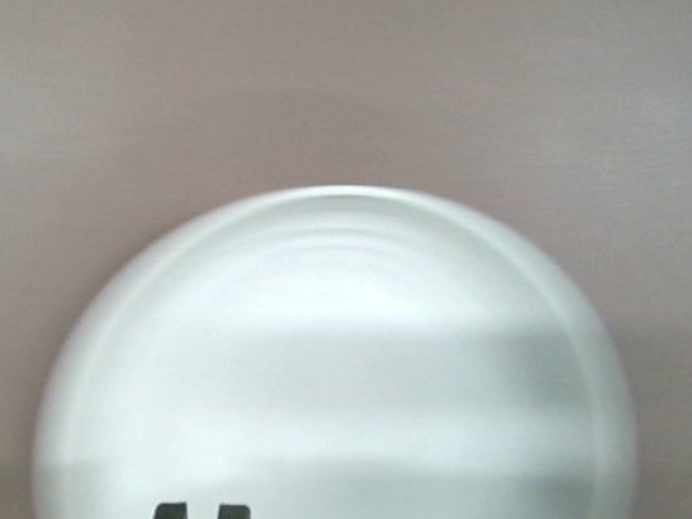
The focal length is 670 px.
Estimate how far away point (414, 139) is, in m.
0.242
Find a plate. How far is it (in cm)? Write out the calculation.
Position in the image: (358, 362)
Edges: (60, 356), (634, 466)
Span in pixels = sqrt((634 - 60)^2 + (466 - 356)^2) = 584 px
Actual span: about 22.4 cm
Distance = focal length * actual span / span in pixels = 670 * 22.4 / 584 = 25.7 cm
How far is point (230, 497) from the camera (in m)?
0.247
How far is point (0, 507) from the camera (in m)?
0.248
